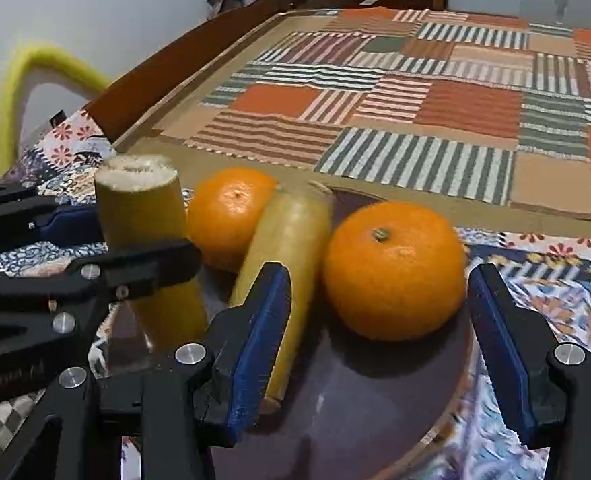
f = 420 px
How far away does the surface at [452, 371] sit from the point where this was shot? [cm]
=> About 16.8 cm from the camera.
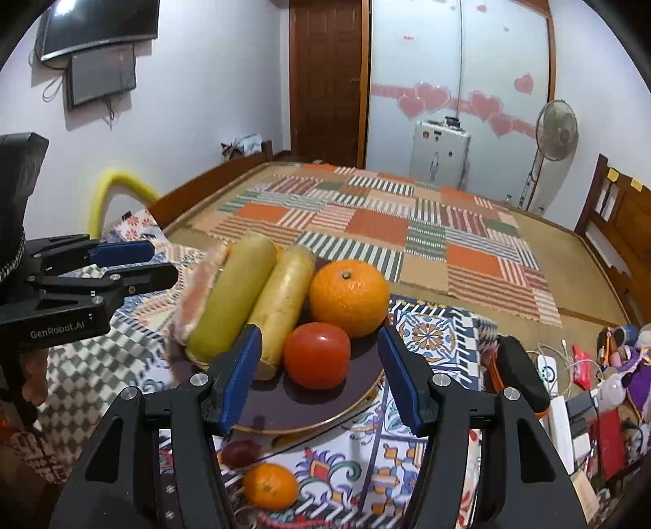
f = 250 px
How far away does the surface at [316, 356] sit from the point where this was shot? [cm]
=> About 15.2 cm from the camera.
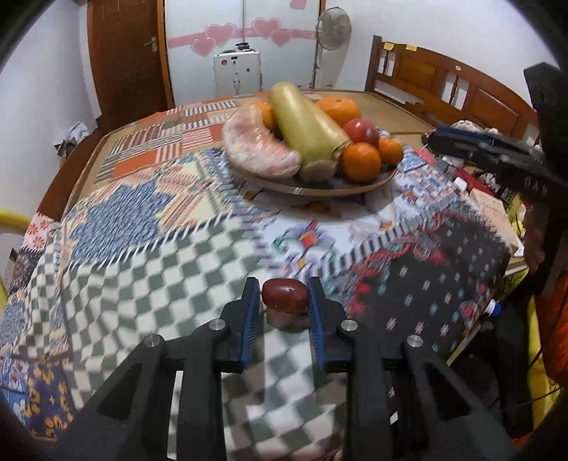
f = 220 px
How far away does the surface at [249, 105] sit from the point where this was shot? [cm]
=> About 20.3 cm from the camera.
